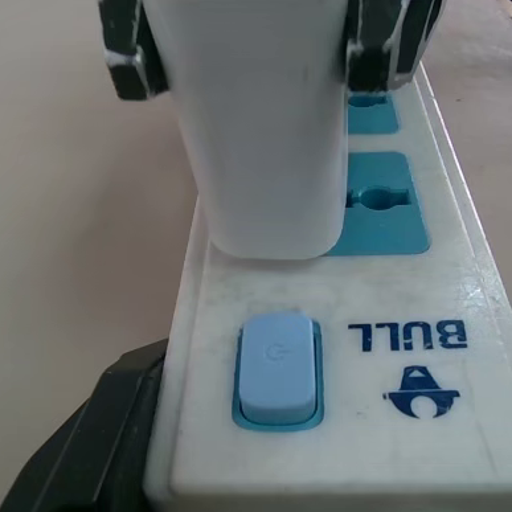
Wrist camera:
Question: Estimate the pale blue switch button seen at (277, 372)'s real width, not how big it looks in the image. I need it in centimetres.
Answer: 1.1

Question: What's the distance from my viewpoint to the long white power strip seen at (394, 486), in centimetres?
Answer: 6.7

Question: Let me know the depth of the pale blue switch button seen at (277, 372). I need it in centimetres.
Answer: 7.8

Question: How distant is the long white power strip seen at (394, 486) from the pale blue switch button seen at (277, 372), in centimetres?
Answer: 2.3

